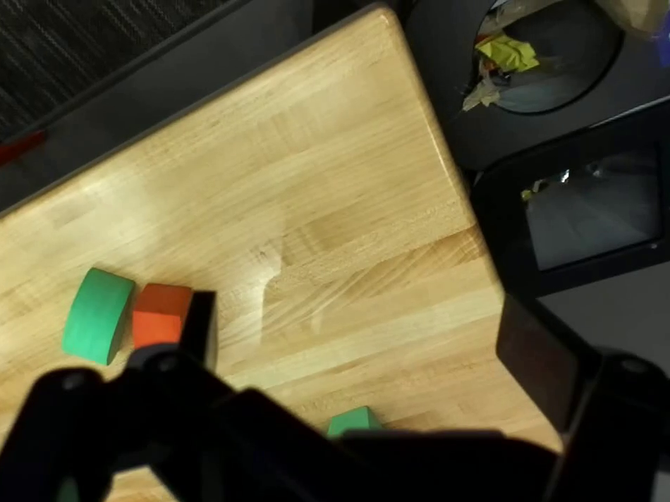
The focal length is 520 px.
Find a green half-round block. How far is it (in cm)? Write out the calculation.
Location: (96, 316)
Opposite edges: (85, 358), (112, 273)
Span in pixels = √((112 - 85)² + (358 - 273)²) = 89 px
True span ≈ 6.8 cm
Depth = focal length × true span / span in pixels = 520 × 6.8 / 89 = 39.7 cm
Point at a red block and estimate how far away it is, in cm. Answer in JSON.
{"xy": [162, 302], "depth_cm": 39.0}
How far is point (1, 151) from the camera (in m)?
1.301
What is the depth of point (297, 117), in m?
0.330
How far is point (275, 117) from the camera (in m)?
0.332
